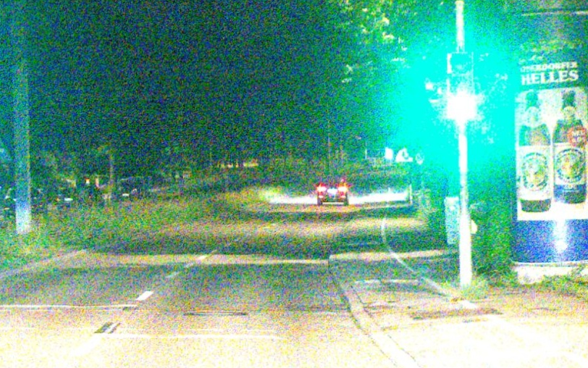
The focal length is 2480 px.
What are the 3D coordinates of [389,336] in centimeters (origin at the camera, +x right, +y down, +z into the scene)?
(104, 163, 2678)

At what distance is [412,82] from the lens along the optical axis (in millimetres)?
59964

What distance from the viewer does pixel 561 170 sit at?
35426 millimetres

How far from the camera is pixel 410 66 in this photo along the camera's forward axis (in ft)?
196

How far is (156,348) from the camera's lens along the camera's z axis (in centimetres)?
2467

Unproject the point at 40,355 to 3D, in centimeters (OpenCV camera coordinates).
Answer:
(-241, 161, 2347)

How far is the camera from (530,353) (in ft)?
72.9

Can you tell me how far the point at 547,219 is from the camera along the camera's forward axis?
35568 mm

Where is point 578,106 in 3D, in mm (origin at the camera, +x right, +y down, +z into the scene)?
(4021, -1091, 35294)

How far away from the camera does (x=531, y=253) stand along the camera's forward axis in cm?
4025

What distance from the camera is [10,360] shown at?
2259cm

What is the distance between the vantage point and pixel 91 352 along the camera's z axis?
76.9ft
